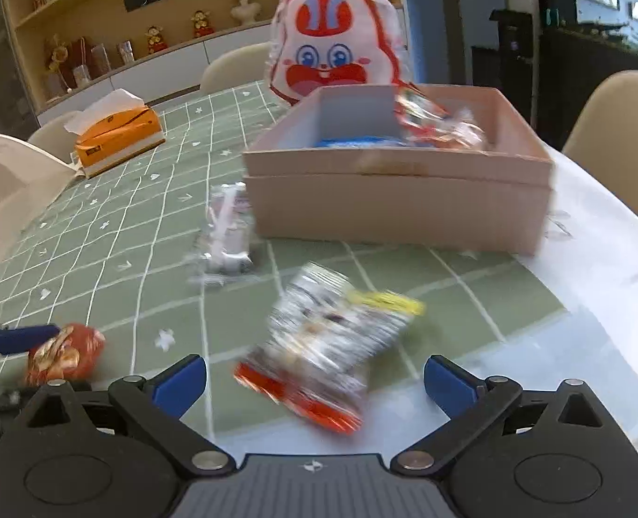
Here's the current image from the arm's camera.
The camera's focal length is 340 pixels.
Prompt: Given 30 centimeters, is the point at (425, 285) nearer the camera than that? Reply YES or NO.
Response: YES

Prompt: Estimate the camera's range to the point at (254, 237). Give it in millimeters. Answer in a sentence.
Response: The distance between the lens and the point at (254, 237) is 272 millimeters.

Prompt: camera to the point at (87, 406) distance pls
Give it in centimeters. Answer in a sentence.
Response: The distance from the camera to the point at (87, 406) is 6.7 centimeters.

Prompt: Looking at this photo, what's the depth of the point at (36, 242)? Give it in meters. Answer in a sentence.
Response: The point at (36, 242) is at a depth of 0.361 meters.

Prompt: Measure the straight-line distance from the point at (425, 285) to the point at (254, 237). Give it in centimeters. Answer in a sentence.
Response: The Euclidean distance from the point at (425, 285) to the point at (254, 237) measures 13.6 centimeters.

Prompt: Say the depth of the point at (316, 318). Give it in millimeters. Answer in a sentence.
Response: The range from the camera to the point at (316, 318) is 147 millimeters.

